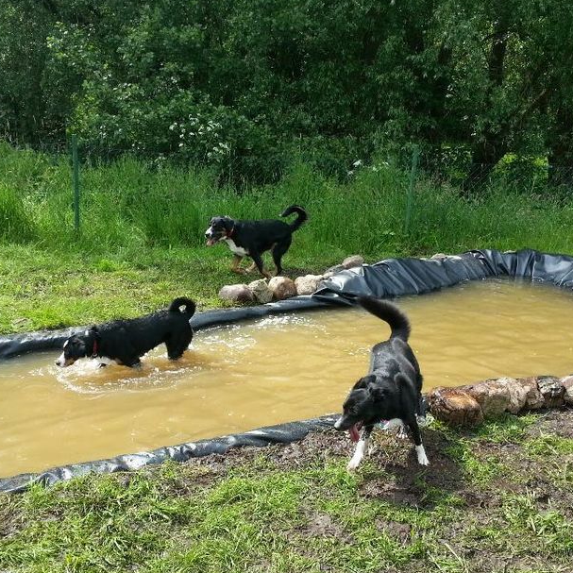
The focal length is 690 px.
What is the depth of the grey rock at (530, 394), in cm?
541.8
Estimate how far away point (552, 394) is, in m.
5.480
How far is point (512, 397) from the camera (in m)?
5.359
